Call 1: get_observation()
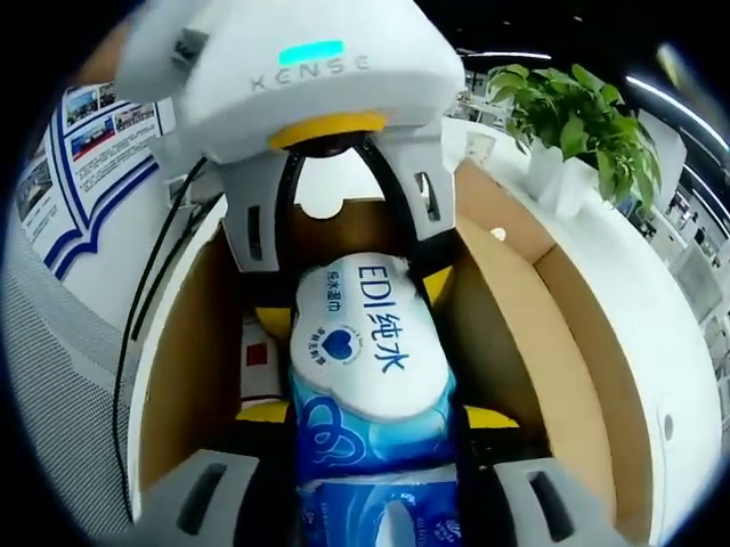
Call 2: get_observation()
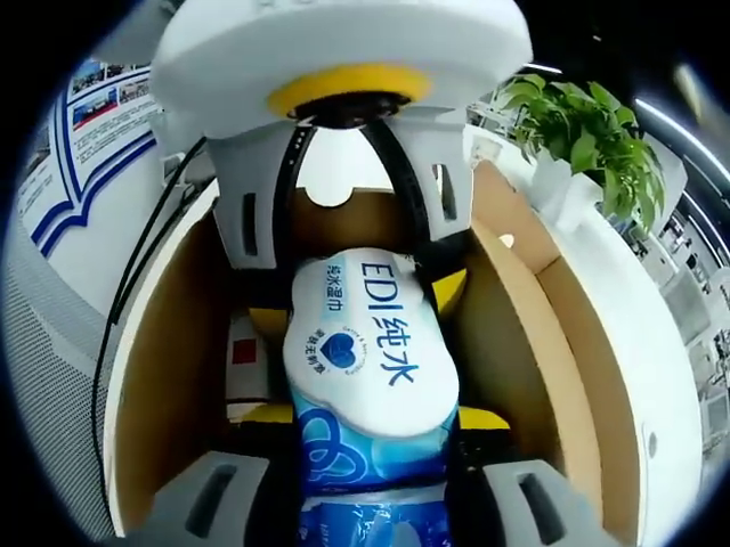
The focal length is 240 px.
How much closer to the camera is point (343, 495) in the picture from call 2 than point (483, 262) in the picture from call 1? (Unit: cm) 4.6 centimetres
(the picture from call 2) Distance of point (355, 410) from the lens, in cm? 8.1 centimetres
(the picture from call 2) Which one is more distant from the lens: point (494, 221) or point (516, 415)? Point (494, 221)
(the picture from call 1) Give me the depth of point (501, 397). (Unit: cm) 8.6 centimetres
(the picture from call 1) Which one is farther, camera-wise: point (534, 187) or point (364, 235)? Point (534, 187)
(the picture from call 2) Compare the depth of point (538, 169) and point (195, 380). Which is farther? Point (538, 169)
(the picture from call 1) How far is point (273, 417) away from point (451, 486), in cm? 8.1 centimetres
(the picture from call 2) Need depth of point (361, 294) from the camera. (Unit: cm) 12.1 centimetres
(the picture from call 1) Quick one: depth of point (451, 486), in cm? 7.6 centimetres
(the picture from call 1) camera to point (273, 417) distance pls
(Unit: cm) 7.9 centimetres
